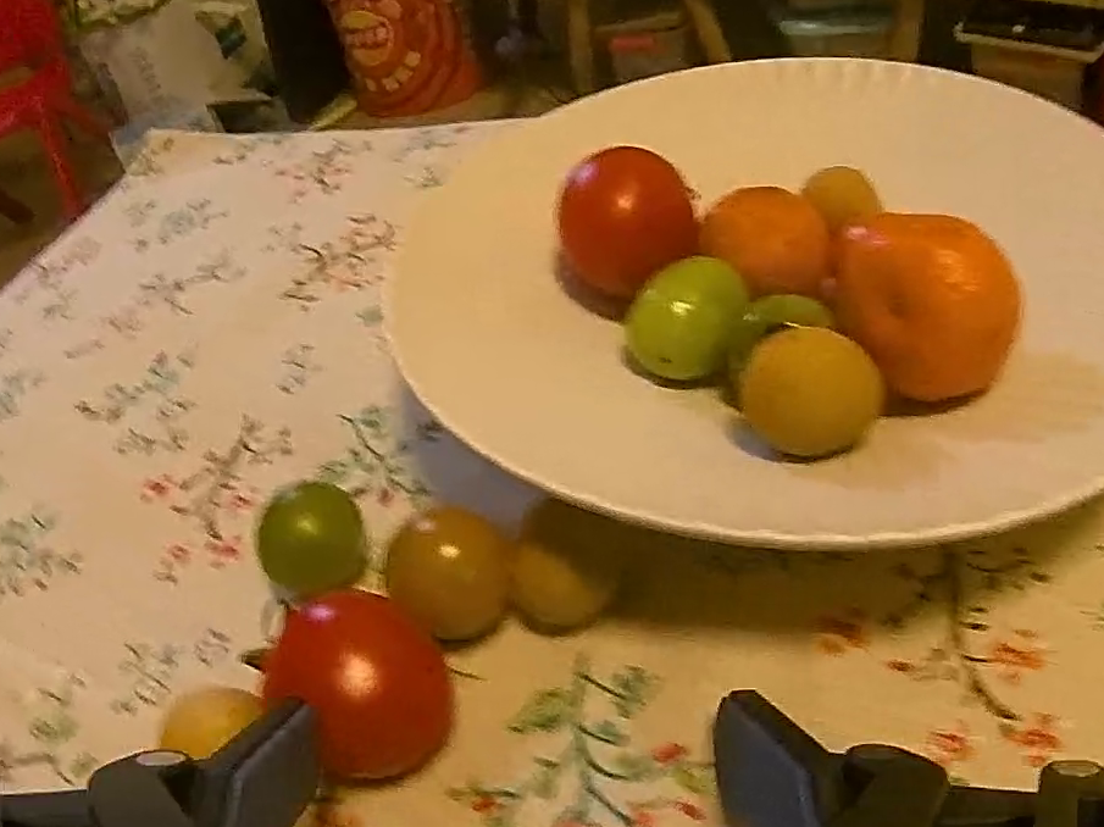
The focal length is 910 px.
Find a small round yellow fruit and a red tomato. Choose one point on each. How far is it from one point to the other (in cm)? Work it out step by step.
Small round yellow fruit: pixel (809, 392), depth ~ 16.8 cm
Red tomato: pixel (348, 655), depth ~ 16.2 cm
Gap in the image plane ~ 10.0 cm
Depth gap = 16.8 - 16.2 = 0.6 cm
Straight-line distance = sqrt(gap in the image plane**2 + depth gap**2) = sqrt(10.0**2 + 0.6**2) = 10.0 cm
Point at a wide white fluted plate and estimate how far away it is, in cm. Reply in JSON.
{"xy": [517, 370], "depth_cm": 20.7}
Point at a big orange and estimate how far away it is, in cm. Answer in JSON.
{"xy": [924, 287], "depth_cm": 16.8}
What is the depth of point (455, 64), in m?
1.29
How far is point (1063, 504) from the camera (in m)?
0.13
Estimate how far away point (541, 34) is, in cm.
121.0
